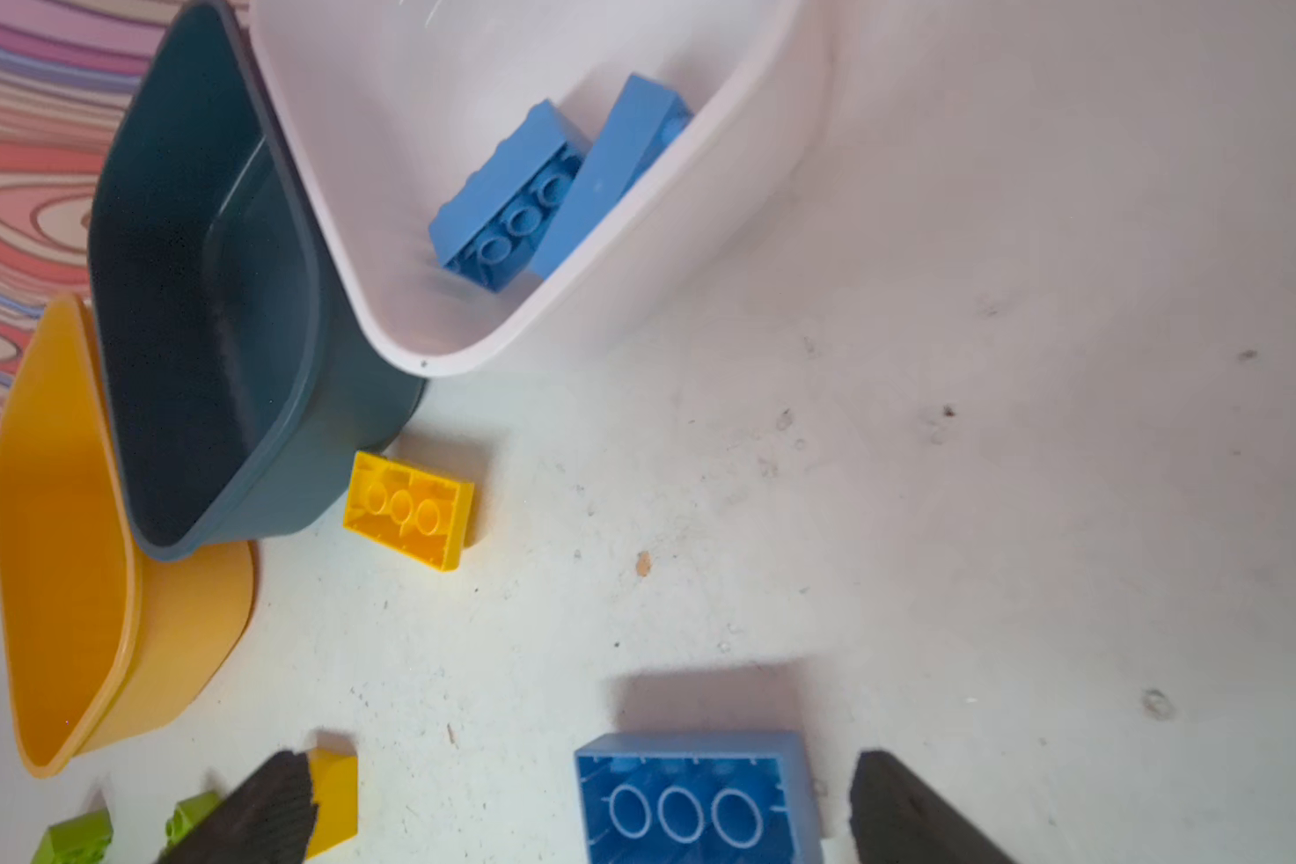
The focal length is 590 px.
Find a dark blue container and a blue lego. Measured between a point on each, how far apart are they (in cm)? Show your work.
Dark blue container: at (252, 388), depth: about 34.2 cm
Blue lego: at (698, 806), depth: about 16.1 cm
Difference across the image: about 25.1 cm
Depth difference = 34.2 - 16.1 = 18.1 cm
Total distance = sqrt(difference across the image^2 + depth difference^2) = sqrt(25.1^2 + 18.1^2) = 30.9 cm
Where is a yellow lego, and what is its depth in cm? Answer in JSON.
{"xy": [410, 508], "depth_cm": 23.9}
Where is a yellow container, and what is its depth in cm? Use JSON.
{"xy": [123, 630], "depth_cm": 26.3}
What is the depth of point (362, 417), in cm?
23.8
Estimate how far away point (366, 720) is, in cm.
26.8
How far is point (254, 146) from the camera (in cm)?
35.7
